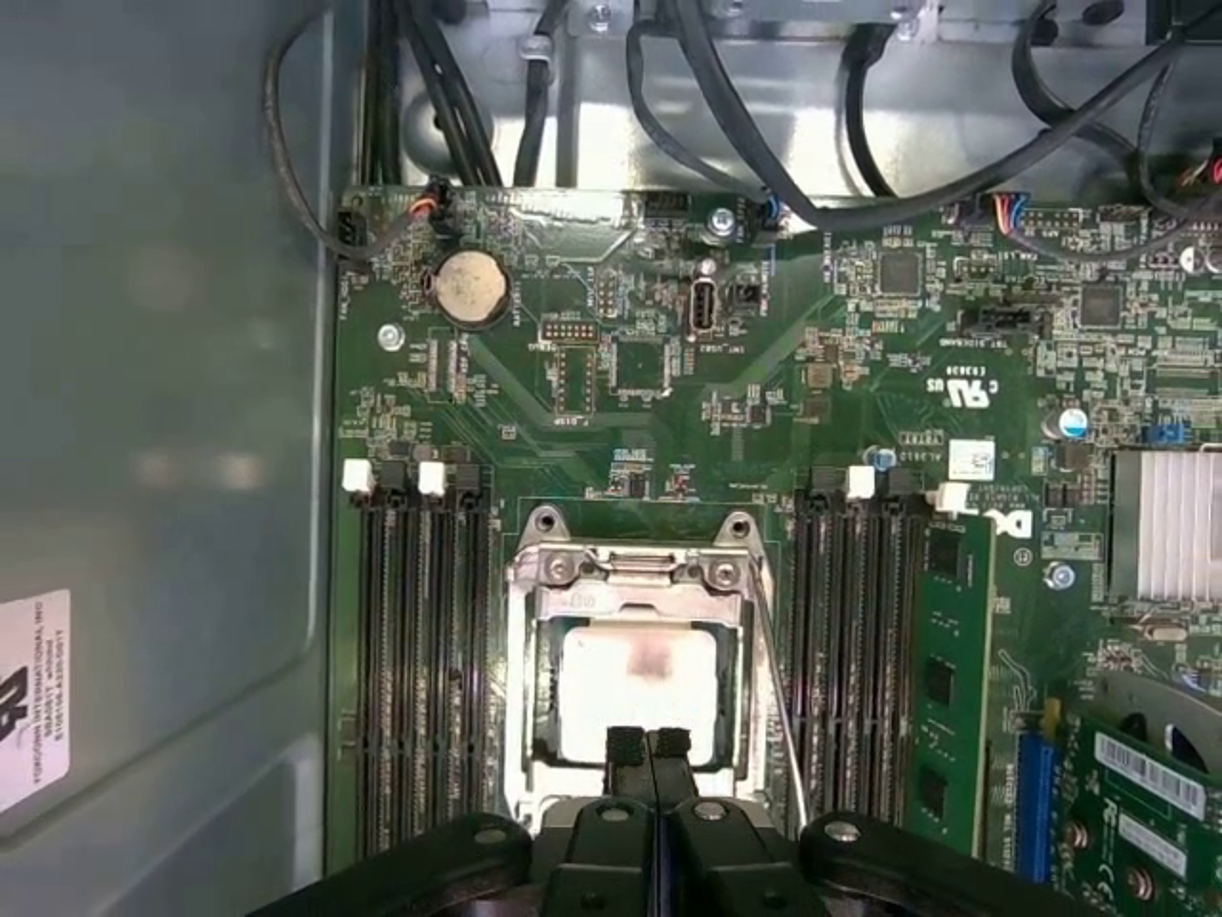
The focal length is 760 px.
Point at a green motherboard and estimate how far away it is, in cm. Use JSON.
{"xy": [913, 400], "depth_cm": 21.7}
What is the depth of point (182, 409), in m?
0.149
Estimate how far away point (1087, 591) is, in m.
0.216
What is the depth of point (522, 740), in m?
0.217
